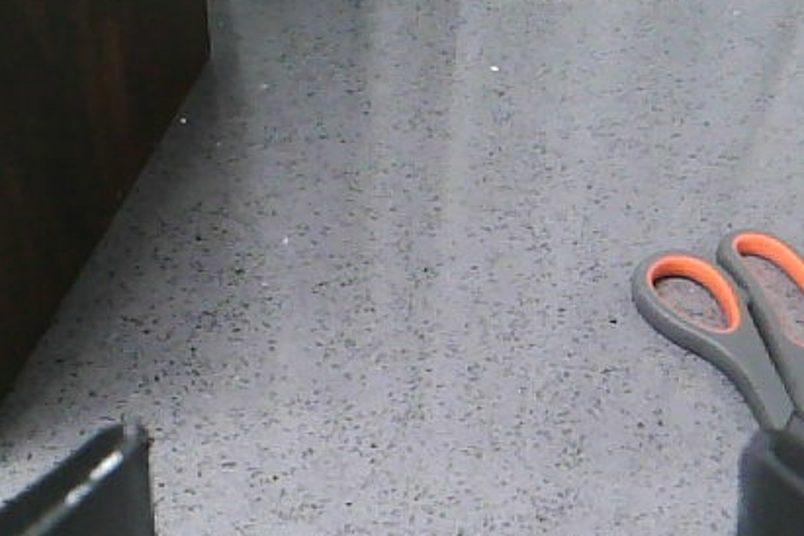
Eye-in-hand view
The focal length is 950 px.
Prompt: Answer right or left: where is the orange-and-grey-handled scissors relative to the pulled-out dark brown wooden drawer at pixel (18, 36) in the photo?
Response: right

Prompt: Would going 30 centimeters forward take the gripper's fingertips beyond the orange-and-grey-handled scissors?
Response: yes

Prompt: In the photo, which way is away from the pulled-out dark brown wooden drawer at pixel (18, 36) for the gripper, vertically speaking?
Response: down

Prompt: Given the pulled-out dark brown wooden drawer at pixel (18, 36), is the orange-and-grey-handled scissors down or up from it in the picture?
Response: down

